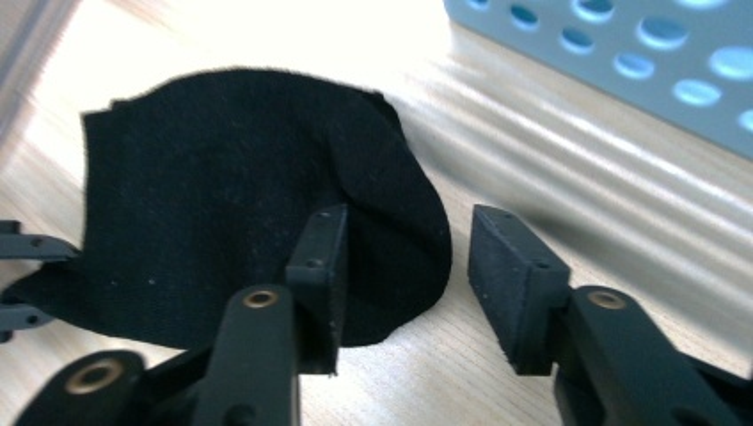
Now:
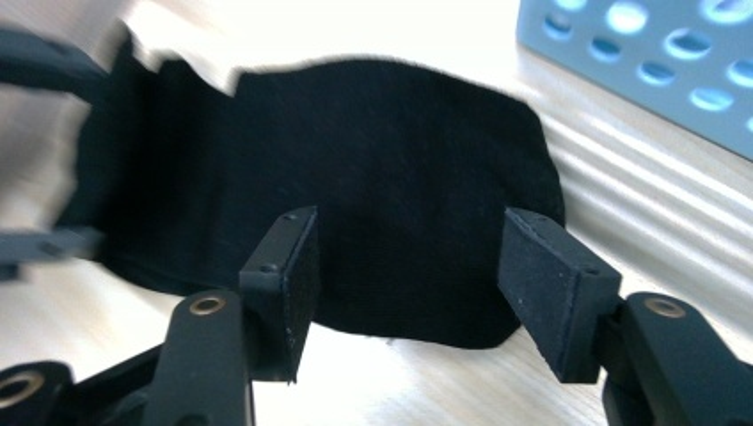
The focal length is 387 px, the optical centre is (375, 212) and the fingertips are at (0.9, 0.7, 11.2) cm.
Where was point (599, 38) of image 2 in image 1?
[515, 5]
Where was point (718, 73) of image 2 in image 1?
[630, 36]
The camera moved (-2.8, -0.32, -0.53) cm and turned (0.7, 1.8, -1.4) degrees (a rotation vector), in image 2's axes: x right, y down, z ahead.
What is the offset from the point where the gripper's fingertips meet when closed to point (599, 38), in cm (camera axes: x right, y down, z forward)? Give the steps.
Match in image 1: (515, 5)
Lens distortion: small
Without the rotation = (515, 5) rotated by (-0.7, -1.8, 1.4) degrees = (505, 17)
Shift in x = 505 - 599 = -94 px
Pixels from centre = 505 - 375 = 130 px
Depth = (focal length × move right - pixels from centre × move ahead) / shift = (387 × (-2.8) - 130 × (-0.53)) / (-94) = (-1083.6 - (-68.9)) / (-94) = -1014.7 / (-94) = 10.8 cm
Right of the camera = (x - centre x) × depth / focal length = (599 - 375) × 10.8 / 387 = 6.3 cm
Down from the camera = (y - centre y) × depth / focal length = (38 - 212) × 10.8 / 387 = -4.9 cm
From the fingertips = (right, down, depth) - fingertips = (6.3, -4.9, 10.8) - (0.9, 0.7, 11.2) = (5.4, -5.6, -0.4) cm
Between the fingers? no
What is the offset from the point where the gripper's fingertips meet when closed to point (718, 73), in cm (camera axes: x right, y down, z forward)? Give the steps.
Match in image 1: (630, 36)
Lens distortion: small
Without the rotation = (630, 36) rotated by (-0.7, -1.8, 1.4) degrees = (616, 51)
Shift in x = 616 - 718 = -102 px
Pixels from centre = 616 - 375 = 241 px
Depth = (focal length × move right - pixels from centre × move ahead) / shift = (387 × (-2.8) - 241 × (-0.53)) / (-102) = (-1083.6 - (-127.73)) / (-102) = -955.87 / (-102) = 9.4 cm
Right of the camera = (x - centre x) × depth / focal length = (718 - 375) × 9.4 / 387 = 8.3 cm
Down from the camera = (y - centre y) × depth / focal length = (73 - 212) × 9.4 / 387 = -3.4 cm
From the fingertips = (right, down, depth) - fingertips = (8.3, -3.4, 9.4) - (0.9, 0.7, 11.2) = (7.4, -4.1, -1.8) cm
Between the fingers? no
